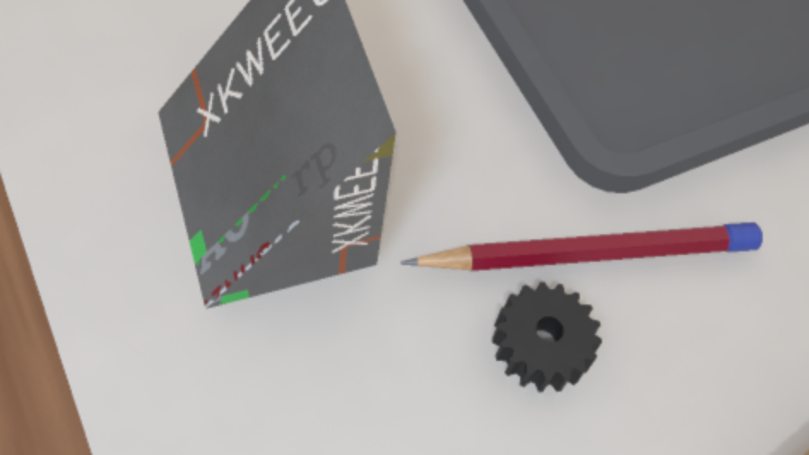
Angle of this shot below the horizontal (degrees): 61°
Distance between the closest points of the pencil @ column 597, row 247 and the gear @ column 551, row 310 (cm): 0.7 cm
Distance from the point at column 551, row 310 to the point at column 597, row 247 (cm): 2.7 cm
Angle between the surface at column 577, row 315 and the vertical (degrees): 90°
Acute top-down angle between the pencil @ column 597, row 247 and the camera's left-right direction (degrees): 7°
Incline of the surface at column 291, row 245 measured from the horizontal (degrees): 90°
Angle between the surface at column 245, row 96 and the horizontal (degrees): 54°
